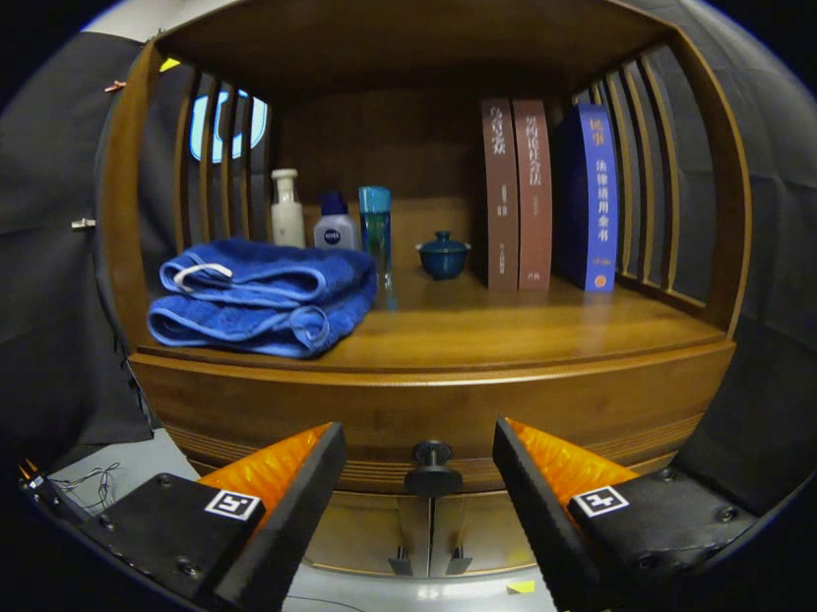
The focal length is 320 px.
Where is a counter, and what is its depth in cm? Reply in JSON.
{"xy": [529, 331], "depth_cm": 24.2}
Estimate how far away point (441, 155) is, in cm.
47.3
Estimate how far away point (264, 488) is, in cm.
7.8
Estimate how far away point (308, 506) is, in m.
0.082
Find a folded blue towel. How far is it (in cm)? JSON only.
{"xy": [262, 294], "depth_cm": 21.8}
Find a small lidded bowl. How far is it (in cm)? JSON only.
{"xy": [442, 256], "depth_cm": 39.8}
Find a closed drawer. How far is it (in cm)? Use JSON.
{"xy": [430, 407], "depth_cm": 18.9}
